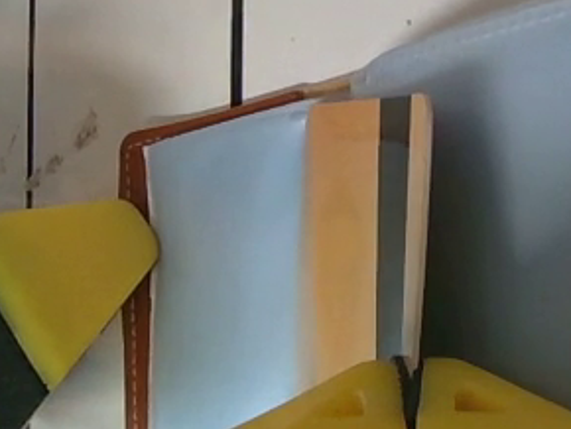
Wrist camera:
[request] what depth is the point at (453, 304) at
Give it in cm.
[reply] 10.3 centimeters.
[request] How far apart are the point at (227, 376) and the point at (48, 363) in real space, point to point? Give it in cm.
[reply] 3.2 centimeters.
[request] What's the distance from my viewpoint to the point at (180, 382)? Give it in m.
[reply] 0.165 meters.
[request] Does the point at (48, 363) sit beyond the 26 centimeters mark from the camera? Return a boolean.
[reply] False
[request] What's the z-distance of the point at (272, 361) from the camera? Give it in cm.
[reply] 14.1 centimeters.
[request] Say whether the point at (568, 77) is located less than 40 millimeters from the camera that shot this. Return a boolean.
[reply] False
